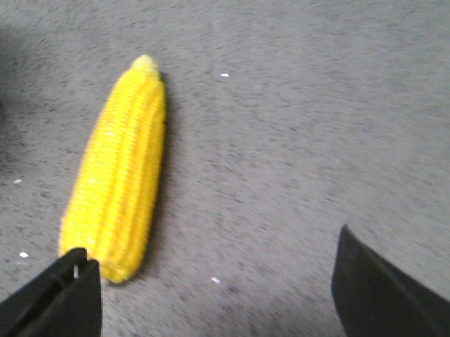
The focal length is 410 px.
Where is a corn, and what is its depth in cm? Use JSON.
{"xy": [106, 220], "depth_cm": 23.3}
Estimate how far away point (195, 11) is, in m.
0.413
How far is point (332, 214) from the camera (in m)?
0.282
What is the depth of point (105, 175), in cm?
24.7
